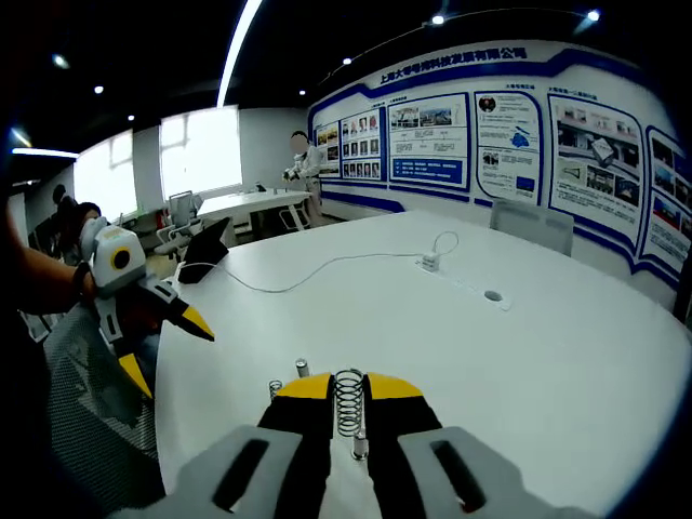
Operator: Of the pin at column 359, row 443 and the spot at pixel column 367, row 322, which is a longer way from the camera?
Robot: The spot at pixel column 367, row 322
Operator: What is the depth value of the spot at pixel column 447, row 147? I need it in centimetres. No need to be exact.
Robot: About 200cm
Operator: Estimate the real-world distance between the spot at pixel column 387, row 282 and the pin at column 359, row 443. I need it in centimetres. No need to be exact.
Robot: About 35cm
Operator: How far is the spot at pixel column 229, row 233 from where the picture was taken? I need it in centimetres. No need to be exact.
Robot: About 219cm
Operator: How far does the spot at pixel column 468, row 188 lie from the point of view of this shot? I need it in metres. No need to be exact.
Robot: About 1.99m
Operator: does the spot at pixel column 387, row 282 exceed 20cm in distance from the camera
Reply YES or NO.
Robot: YES
